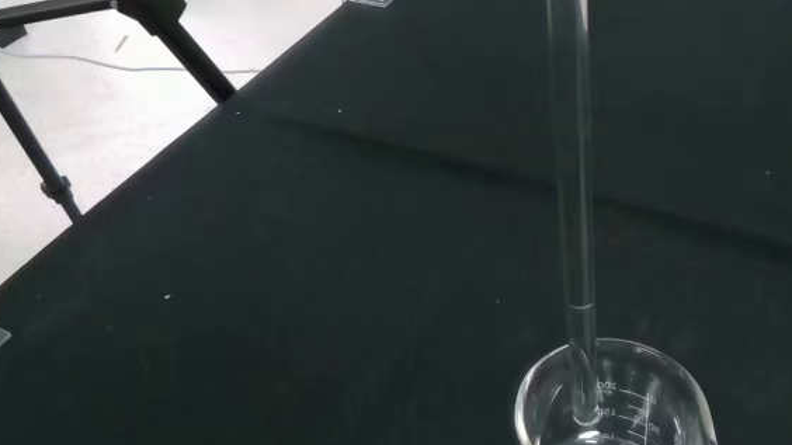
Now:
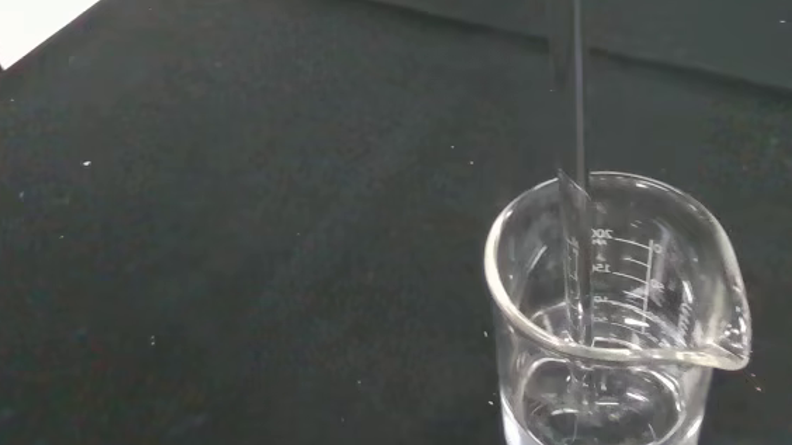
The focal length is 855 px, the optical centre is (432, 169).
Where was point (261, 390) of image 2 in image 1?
out of view
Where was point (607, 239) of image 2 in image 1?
[612, 390]
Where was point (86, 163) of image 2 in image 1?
[167, 297]
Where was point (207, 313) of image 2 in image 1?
[279, 438]
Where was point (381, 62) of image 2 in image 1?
[419, 206]
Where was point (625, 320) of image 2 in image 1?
out of view
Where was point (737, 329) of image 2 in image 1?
out of view
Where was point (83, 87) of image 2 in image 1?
[164, 228]
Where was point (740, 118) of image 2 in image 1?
[728, 264]
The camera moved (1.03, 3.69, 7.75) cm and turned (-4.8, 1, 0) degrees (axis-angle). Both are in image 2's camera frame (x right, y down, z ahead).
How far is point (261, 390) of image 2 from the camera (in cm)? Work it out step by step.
Match in image 1: out of view, so can't triangulate
Depth by eye ≈ 32.8 cm
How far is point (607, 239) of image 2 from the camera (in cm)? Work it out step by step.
Match in image 1: (612, 390)
Lens distortion: small
Corrected for the turn = (612, 390) rotated by (4.8, -1, 0) degrees = (593, 314)
Disparity in y = 314 - 239 = 75 px
Pixels from centre = 314 - 169 = 145 px
Depth = (focal length * move down - pixels from centre * move ahead) / disparity = (855 * 3.69 - 145 * 7.75) / 75 = (3154.95 - 1123.75) / 75 = 2031.2 / 75 = 27.1 cm
